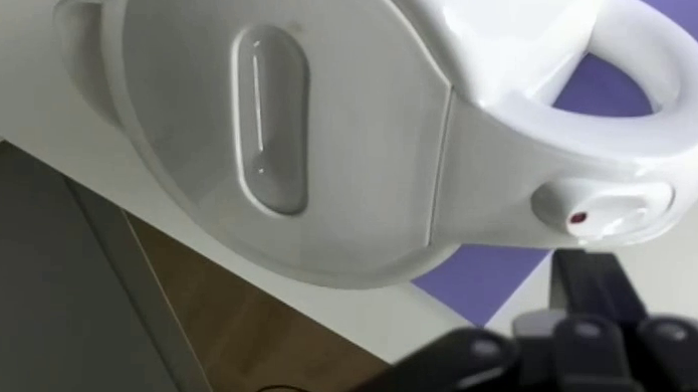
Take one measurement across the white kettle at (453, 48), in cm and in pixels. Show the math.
Actual size ~ 20.2 cm
Edges: (101, 108), (662, 14)
Apparent size = sqrt((662 - 101)**2 + (108 - 14)**2) = 569 px
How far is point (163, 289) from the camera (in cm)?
190.6
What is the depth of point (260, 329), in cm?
186.9
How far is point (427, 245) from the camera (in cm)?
21.5
